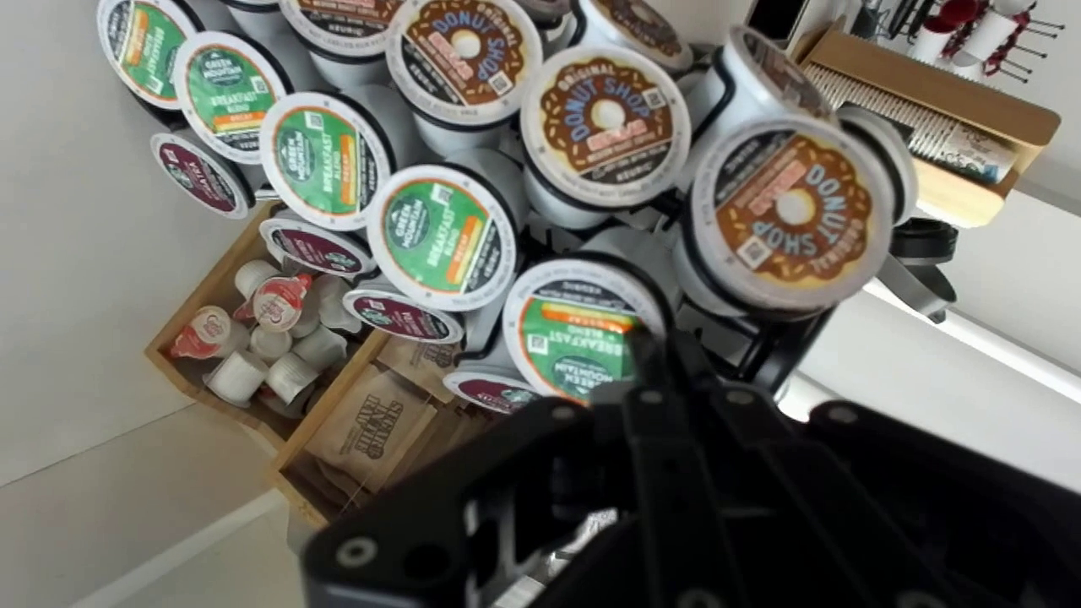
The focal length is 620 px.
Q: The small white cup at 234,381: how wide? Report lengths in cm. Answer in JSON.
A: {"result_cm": 2.7}
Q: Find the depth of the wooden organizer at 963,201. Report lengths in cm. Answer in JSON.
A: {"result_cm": 112.4}
